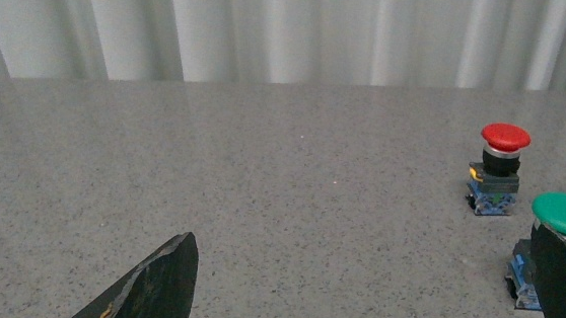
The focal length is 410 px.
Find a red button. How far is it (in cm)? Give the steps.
Location: (504, 138)
Edge pixels: (481, 133), (529, 142)
Span in the image = sqrt((529 - 481)^2 + (142 - 133)^2) = 49 px
Actual span ≈ 3.8 cm
Depth = focal length * actual span / span in the image = 410 * 3.8 / 49 = 31.8 cm
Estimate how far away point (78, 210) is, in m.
0.361
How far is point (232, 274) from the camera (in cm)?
29.5
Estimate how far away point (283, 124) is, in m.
0.523
